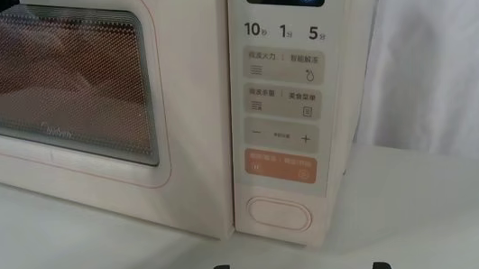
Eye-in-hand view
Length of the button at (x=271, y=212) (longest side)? 0.056 meters
